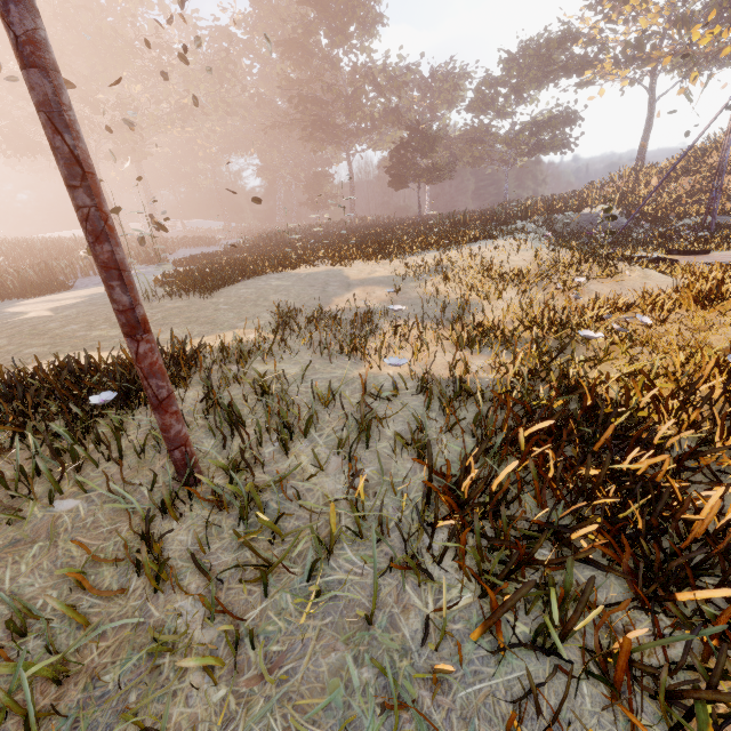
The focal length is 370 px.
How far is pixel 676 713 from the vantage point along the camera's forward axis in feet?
4.77

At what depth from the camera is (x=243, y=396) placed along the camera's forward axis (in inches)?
149

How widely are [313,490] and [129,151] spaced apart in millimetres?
55425

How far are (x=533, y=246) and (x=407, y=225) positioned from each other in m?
15.1

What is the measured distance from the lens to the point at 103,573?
2.07m

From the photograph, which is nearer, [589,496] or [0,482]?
[589,496]

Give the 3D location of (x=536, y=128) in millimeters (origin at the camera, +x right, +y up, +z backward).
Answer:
(20717, 28754, -44344)

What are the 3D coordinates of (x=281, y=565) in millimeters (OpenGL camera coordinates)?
(-475, -1133, -2066)

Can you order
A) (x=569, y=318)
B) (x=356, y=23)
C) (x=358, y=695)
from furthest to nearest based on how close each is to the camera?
1. (x=356, y=23)
2. (x=569, y=318)
3. (x=358, y=695)

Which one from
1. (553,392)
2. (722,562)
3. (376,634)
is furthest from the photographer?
(553,392)

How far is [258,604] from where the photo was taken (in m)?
1.88

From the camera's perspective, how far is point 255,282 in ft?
37.8

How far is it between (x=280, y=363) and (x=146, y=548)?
10.3ft

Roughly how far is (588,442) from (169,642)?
3.08 metres

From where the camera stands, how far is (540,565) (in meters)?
2.03

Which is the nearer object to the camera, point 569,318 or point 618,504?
point 618,504

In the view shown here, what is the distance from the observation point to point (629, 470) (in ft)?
8.42

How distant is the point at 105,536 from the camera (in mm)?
2291

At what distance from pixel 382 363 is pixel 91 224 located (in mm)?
3631

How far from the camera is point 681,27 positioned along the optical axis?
104 feet

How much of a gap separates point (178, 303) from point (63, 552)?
846 cm

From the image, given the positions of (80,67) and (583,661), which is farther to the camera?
(80,67)

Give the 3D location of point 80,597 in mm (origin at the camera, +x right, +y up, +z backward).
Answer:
(-1526, -1245, -1957)
